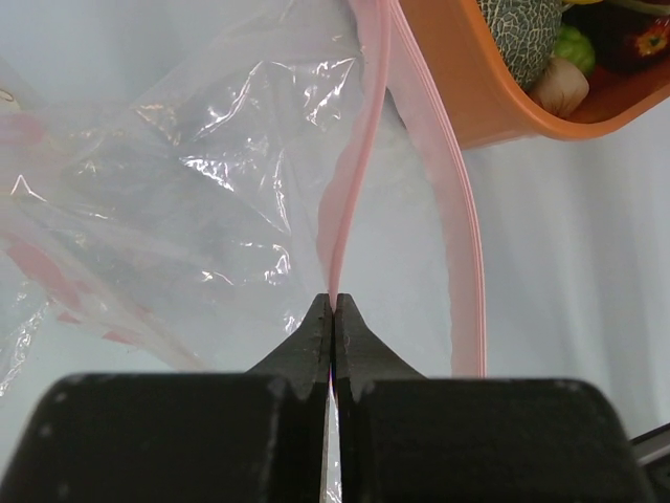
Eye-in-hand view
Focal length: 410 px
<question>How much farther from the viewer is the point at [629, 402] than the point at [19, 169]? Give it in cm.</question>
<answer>Estimated 18.2 centimeters.</answer>
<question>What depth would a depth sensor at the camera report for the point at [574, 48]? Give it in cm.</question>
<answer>Depth: 33.3 centimeters.</answer>
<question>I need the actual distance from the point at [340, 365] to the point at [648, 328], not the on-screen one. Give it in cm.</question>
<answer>~56.1 centimeters</answer>
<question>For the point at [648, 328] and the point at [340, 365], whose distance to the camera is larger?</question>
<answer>I think the point at [648, 328].</answer>
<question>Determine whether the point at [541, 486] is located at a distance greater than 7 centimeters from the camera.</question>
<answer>Nope</answer>
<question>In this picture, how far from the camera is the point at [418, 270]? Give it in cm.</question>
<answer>40.4 centimeters.</answer>
